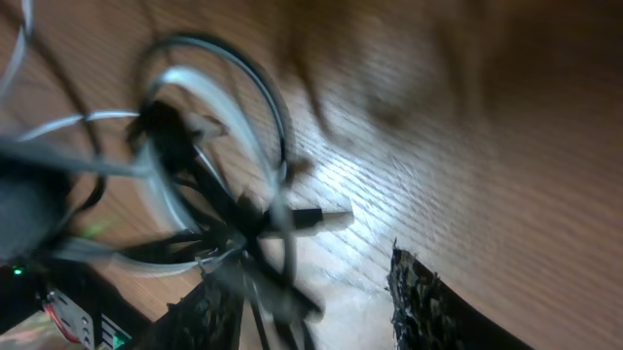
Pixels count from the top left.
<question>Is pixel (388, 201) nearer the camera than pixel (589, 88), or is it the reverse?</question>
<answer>Pixel (589, 88)</answer>
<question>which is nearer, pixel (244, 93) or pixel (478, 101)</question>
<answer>Pixel (478, 101)</answer>
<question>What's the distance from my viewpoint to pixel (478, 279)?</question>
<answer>About 154 mm</answer>
